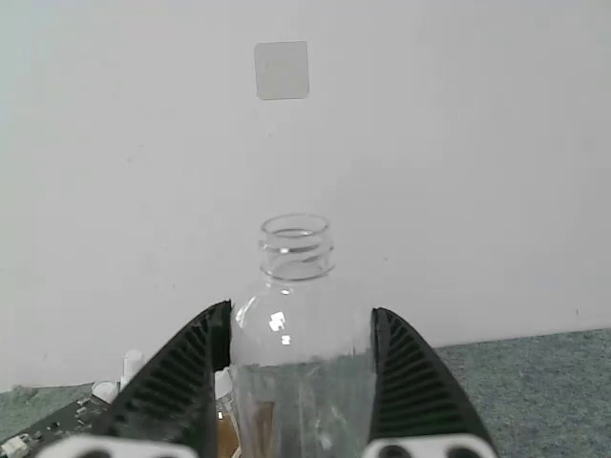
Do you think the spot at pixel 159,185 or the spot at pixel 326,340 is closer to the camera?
The spot at pixel 326,340 is in front.
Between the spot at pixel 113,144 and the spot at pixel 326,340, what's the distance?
Estimated: 0.489 m.
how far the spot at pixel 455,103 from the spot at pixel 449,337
The distance is about 0.335 m.
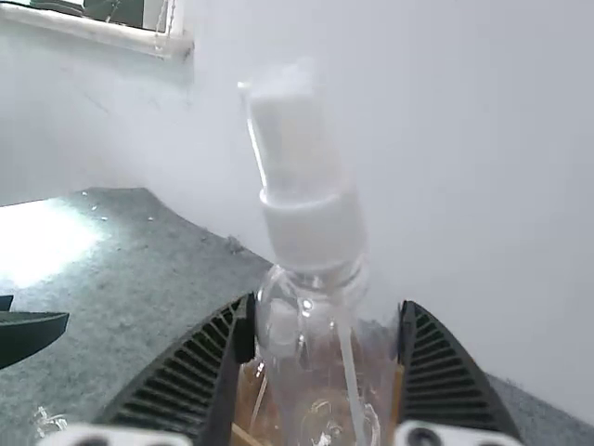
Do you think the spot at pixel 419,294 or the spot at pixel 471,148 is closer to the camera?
The spot at pixel 471,148 is in front.
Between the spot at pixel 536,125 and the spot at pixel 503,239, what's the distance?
Estimated: 0.132 m.
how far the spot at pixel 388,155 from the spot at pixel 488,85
The distance is about 0.137 m.
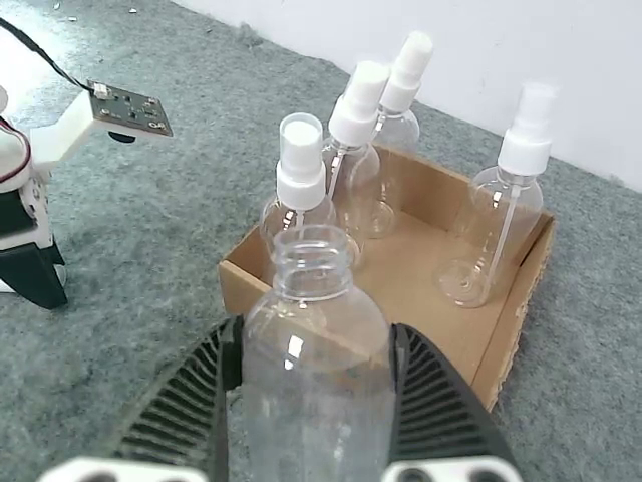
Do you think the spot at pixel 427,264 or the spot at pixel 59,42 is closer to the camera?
The spot at pixel 427,264 is in front.
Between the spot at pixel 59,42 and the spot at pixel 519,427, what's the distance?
Estimated: 0.586 m.
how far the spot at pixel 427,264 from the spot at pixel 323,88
The distance is about 0.225 m.
